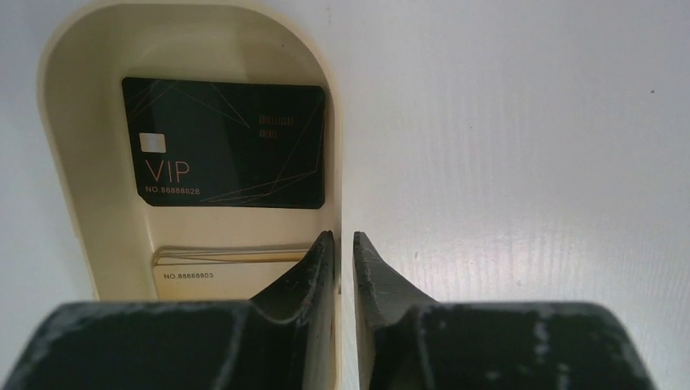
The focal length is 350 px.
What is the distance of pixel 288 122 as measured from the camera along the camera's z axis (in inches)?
6.28

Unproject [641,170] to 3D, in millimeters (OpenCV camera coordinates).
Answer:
(146, -13, 172)

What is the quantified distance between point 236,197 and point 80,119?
7.4 centimetres

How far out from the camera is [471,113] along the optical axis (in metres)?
0.161

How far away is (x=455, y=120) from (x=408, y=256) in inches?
2.90

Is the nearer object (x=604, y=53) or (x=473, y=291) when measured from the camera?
(x=604, y=53)

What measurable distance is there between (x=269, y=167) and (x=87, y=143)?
0.081 meters

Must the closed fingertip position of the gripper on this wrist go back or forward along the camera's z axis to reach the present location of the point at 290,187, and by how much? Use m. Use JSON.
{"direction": "forward", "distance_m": 0.021}

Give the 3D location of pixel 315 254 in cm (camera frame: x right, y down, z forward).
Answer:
(-1.0, 1.9, 11.4)

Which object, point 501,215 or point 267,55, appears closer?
point 267,55

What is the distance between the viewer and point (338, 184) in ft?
0.567

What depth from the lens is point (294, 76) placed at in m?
0.156

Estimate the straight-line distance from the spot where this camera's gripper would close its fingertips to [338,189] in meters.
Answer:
0.032

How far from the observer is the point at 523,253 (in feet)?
0.614

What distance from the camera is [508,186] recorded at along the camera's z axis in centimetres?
17.4

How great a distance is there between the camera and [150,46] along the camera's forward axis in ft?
0.492

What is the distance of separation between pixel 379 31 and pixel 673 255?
0.198m

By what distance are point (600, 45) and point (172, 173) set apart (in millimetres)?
202

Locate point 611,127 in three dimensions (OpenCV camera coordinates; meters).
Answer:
(0.126, -0.033, 0.164)

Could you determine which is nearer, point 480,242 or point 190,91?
point 190,91

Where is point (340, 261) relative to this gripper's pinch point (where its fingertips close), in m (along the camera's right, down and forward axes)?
(-0.002, 0.016, 0.033)

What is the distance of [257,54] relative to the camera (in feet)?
0.501

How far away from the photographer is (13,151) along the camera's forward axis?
165mm

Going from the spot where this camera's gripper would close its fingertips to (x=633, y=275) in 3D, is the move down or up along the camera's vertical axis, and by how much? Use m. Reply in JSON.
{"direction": "down", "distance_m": 0.026}

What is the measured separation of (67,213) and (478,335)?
21.0cm
